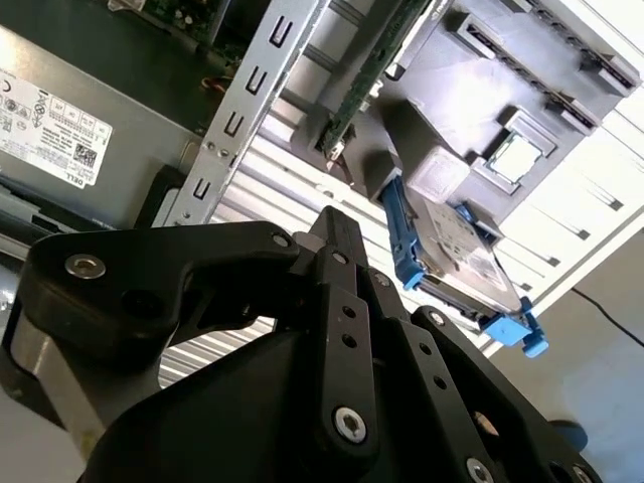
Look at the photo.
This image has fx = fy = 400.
1. Tell me the depth offset from the spot at column 286, row 38 to the spot at column 571, row 146. Give it in centimeters. Answer in a sentence.
Depth difference is 18.8 cm.
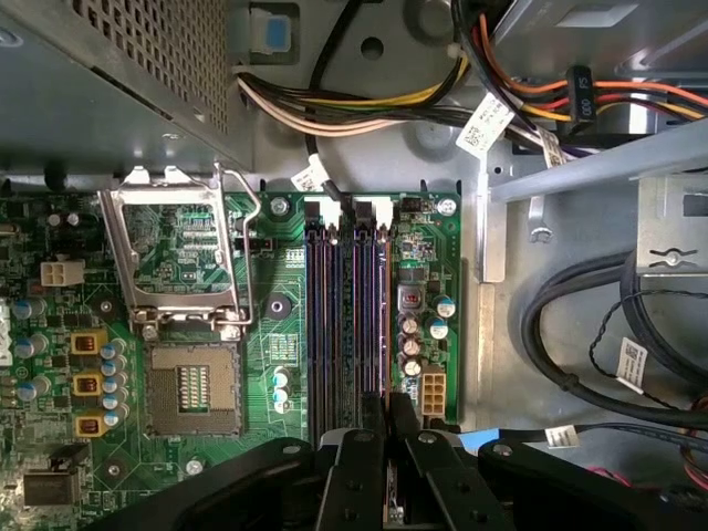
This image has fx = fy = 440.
2. Tell me the depth offset from the spot at column 101, row 31 to the spot at column 152, row 143. Give it in centimeters. Answer in a sentence.
Depth difference is 5.2 cm.
